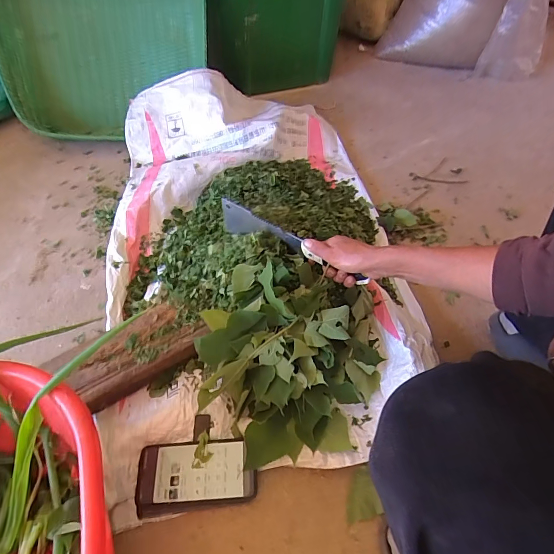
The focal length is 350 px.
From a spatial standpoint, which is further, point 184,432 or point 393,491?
point 184,432

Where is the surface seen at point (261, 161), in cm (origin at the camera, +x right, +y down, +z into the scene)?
(-3.8, -28.2, 85.3)

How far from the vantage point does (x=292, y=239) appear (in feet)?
2.012

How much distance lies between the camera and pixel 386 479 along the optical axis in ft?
0.642

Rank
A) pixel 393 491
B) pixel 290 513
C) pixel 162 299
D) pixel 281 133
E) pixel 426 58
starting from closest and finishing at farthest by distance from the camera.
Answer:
pixel 393 491 < pixel 290 513 < pixel 162 299 < pixel 281 133 < pixel 426 58

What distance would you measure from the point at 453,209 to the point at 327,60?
70.6 centimetres

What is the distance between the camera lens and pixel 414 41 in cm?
103.9

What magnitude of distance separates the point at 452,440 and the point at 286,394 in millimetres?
350

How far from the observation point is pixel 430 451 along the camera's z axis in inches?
6.97

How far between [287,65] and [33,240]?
868 mm

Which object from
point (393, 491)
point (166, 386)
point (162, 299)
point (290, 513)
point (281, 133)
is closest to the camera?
point (393, 491)

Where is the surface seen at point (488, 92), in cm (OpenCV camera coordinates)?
(60.5, -52.9, 99.9)

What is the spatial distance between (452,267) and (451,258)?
12 mm

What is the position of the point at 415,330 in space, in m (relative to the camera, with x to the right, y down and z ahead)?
(0.231, 0.089, 0.584)

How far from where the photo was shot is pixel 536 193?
0.787 metres

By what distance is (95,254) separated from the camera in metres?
0.755

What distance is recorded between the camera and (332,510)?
48.4 centimetres

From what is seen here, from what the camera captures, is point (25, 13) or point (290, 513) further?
point (25, 13)

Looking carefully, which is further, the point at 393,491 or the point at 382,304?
the point at 382,304

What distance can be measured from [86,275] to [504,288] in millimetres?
725

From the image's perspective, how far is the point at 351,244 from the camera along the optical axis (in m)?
0.537

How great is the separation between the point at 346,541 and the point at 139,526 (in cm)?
27.6

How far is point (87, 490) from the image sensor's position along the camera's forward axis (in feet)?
1.128
